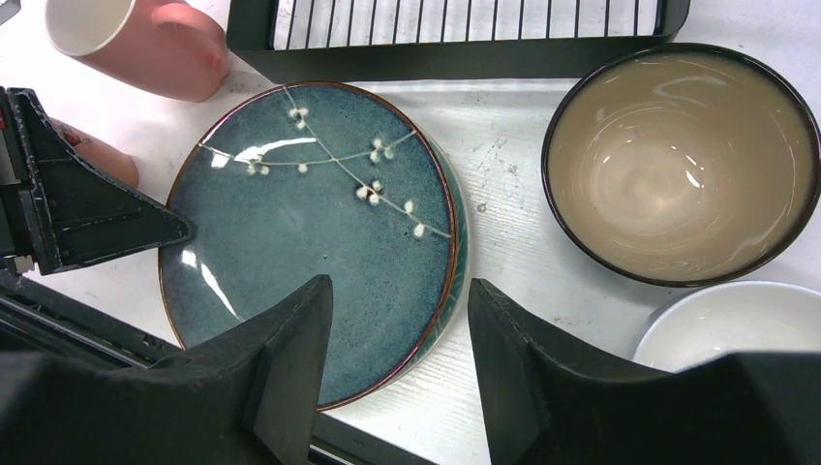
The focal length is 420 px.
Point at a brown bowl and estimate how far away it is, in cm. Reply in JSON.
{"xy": [678, 165], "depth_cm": 25.3}
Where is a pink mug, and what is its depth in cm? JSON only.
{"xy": [156, 40], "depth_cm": 28.3}
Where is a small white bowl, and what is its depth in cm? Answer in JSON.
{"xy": [737, 325], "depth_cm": 21.1}
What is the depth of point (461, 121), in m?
0.307
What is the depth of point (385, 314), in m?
0.258
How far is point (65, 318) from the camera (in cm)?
38.9
